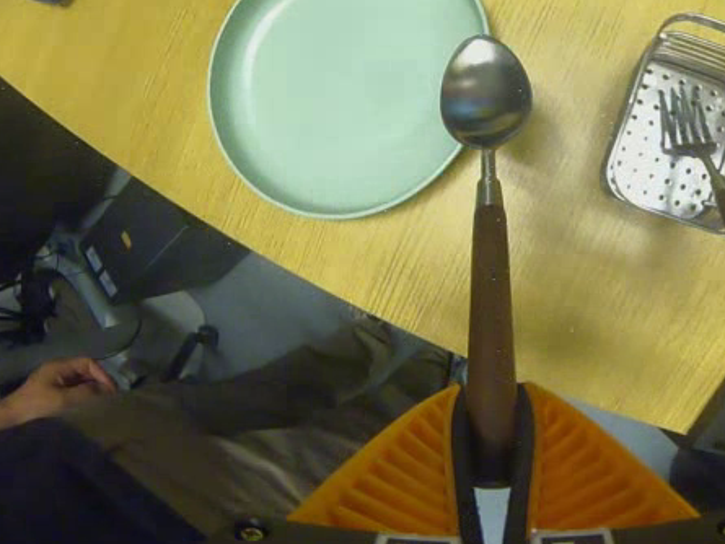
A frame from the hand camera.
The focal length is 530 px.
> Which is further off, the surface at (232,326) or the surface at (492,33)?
surface at (232,326)
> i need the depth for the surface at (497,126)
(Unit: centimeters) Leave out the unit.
19.7
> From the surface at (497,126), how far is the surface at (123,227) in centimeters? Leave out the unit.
102.4
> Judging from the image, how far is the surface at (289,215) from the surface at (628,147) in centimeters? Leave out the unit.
24.0
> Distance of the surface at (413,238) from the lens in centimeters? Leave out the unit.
35.2
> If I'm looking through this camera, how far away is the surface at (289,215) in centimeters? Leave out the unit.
38.7
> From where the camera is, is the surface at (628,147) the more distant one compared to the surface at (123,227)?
No
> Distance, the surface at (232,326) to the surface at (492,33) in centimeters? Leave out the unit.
128.9
